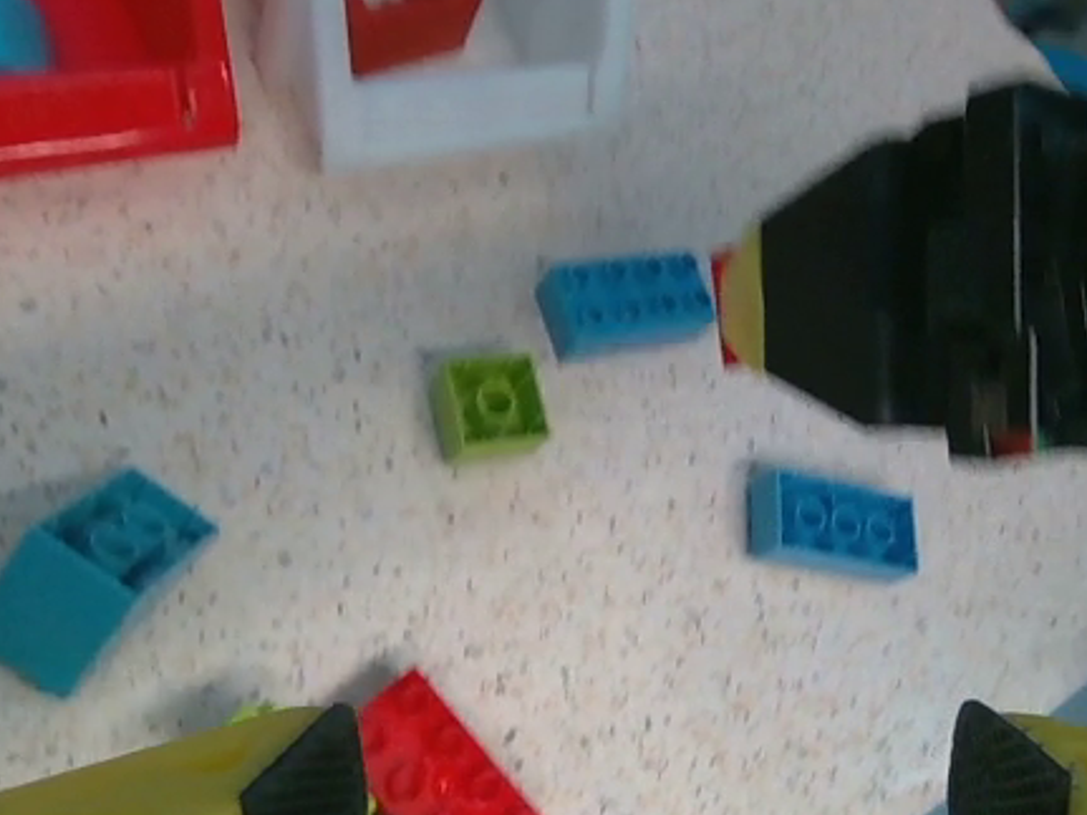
How much jaw opening does the tilted blue block require in cm?

Roughly 3 cm.

I'd like the distance from the camera to the loose red plate. Answer in cm.

It's roughly 28 cm from the lens.

Find the distance between the tilted blue block and the camera. Answer in cm.

24 cm.

